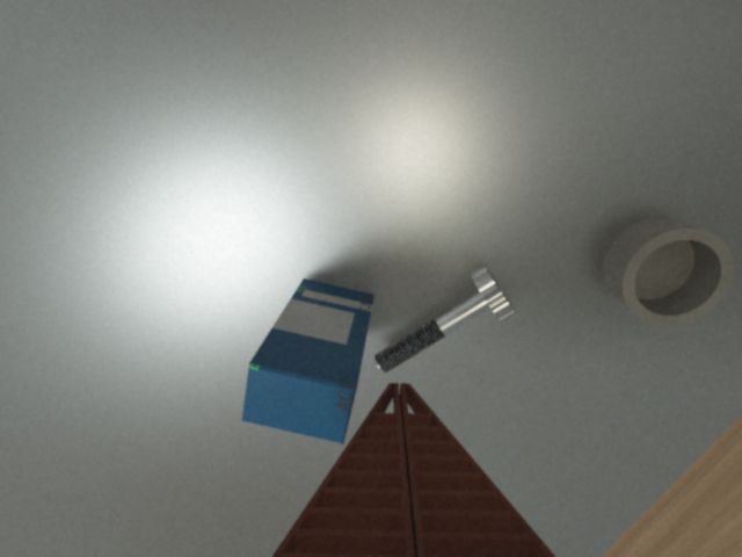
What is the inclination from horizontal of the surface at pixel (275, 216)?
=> 0°
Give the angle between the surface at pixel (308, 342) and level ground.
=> 90°
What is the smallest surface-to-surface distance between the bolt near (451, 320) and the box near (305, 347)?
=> 0.7 cm
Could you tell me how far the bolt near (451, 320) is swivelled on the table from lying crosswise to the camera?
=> 37°
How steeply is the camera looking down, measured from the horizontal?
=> 69°
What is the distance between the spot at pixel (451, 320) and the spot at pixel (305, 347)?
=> 6.7 cm
